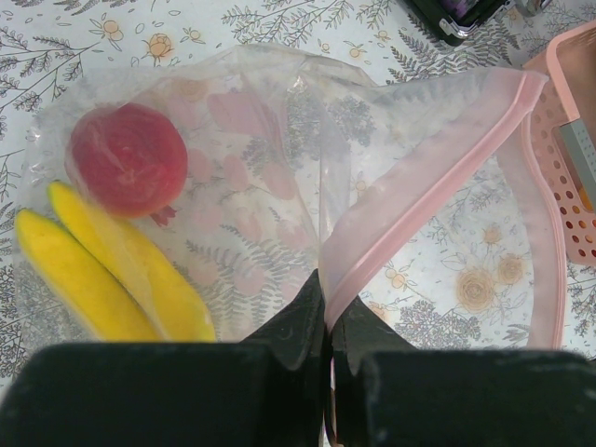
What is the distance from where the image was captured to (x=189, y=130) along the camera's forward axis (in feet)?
1.089

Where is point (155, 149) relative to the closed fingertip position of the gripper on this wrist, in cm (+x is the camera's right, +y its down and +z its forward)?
(-10.3, -6.8, 12.0)

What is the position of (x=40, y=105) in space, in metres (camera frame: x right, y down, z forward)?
(-0.196, -0.090, 0.324)

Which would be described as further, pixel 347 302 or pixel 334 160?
pixel 334 160

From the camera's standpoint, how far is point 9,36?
1.064 ft

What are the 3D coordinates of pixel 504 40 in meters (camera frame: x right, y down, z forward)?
(0.204, -0.181, 0.378)

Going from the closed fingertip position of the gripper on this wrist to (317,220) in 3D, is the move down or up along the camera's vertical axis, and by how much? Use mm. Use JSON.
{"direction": "up", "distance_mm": 23}

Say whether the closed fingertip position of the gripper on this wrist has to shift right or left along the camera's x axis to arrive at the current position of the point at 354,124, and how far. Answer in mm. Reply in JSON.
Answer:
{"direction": "right", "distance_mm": 37}

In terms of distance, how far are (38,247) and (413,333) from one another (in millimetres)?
296

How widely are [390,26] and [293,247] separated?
0.222 metres

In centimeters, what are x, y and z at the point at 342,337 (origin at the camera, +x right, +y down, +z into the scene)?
(1.0, 2.4, 8.5)

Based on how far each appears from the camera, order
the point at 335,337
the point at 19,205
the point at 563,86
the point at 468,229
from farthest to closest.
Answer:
the point at 468,229 → the point at 19,205 → the point at 563,86 → the point at 335,337

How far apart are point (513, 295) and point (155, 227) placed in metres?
0.325

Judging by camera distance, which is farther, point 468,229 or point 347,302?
point 468,229

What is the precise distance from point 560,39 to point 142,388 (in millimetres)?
367

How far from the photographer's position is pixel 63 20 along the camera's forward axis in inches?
12.97

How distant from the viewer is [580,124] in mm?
290

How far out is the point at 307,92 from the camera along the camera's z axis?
0.346 m

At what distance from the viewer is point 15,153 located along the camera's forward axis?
1.050 ft

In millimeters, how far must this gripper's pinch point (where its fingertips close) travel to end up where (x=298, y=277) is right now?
184

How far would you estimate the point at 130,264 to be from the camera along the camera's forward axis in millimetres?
291

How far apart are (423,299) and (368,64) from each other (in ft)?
0.716

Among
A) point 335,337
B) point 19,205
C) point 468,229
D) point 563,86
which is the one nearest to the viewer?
point 335,337

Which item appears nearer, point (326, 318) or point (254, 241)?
point (326, 318)

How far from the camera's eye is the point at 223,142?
0.334 metres

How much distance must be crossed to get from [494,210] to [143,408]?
0.391 m

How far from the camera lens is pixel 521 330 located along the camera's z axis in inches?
14.30
